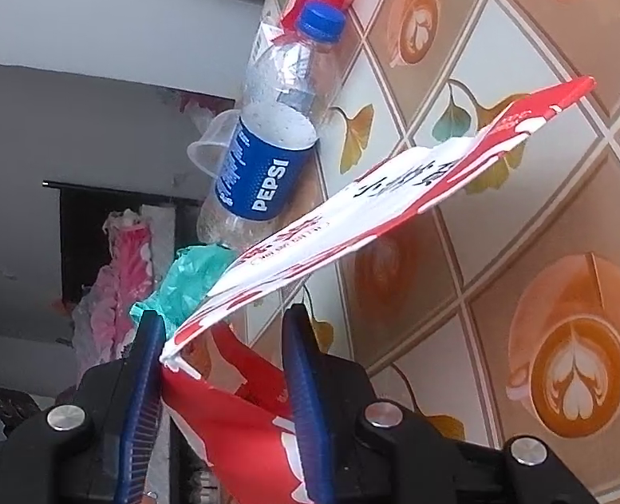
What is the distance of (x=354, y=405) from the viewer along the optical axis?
0.288 ft

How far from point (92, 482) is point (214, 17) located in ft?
3.427

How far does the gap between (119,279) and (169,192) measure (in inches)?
21.22

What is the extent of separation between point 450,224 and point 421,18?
0.118m

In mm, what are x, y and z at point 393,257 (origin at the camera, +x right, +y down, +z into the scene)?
(46, 3, 265)

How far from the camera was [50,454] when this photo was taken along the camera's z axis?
0.209ft

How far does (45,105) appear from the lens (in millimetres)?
1783

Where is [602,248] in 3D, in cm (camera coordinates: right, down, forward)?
(9.5, 0.1, 13.8)

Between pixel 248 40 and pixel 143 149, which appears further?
pixel 143 149

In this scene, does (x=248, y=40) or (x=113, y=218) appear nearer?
(x=248, y=40)

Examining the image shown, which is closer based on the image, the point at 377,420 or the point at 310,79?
the point at 377,420

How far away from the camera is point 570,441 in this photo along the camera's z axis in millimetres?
140

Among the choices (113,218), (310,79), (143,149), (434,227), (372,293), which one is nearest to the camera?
(434,227)

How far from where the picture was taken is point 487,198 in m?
0.197

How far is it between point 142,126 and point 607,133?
2099 mm

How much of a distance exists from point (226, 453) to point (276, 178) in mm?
271

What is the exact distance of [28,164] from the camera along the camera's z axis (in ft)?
6.871

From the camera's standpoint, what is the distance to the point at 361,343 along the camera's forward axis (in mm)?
283

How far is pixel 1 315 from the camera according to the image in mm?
3625

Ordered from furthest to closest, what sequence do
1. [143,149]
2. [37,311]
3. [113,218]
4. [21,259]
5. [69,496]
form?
1. [37,311]
2. [21,259]
3. [113,218]
4. [143,149]
5. [69,496]

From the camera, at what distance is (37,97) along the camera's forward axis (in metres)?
1.739

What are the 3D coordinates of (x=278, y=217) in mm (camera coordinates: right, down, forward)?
(-29, -31, 440)

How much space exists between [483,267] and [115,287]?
8.351 ft
